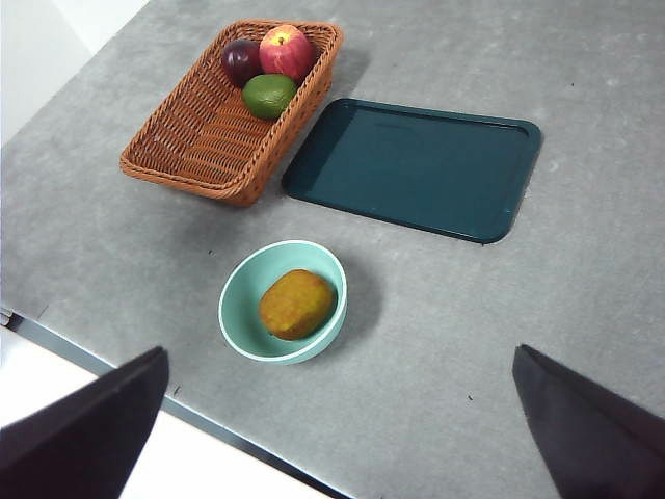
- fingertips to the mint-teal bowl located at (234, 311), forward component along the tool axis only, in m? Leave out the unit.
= 0.280
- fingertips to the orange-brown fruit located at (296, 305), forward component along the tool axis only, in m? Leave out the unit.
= 0.271
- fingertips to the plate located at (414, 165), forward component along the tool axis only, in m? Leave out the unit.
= 0.423
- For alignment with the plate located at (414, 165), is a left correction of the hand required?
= No.
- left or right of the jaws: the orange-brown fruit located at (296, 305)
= left
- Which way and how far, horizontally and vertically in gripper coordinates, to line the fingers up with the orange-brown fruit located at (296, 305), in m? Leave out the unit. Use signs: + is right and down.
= [-0.040, 0.129]
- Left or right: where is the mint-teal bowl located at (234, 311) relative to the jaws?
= left
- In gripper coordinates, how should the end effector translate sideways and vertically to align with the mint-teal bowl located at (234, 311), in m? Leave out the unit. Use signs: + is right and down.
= [-0.099, 0.140]
